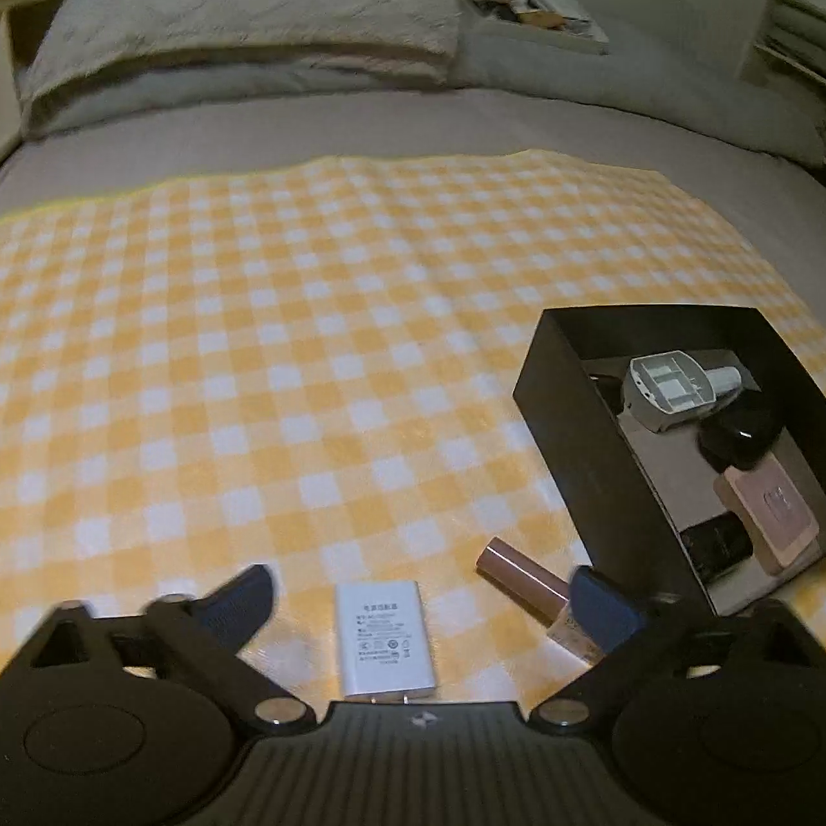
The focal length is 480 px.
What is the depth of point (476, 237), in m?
0.39
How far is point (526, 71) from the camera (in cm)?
69.5
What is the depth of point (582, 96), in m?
0.76
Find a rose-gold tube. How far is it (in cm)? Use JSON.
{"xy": [526, 581], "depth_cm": 20.9}
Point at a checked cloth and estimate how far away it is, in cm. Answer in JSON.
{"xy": [294, 349], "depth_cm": 28.9}
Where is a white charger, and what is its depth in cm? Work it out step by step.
Location: (385, 640)
Opposite edges: (336, 642), (428, 636)
Apparent size = √((428 − 336)² + (642 − 636)²) = 92 px
Physical size ≈ 3.6 cm
Depth = focal length × physical size ÷ apparent size = 480 × 3.6 ÷ 92 = 18.8 cm
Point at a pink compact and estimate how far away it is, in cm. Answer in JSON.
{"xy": [772, 514], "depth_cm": 24.8}
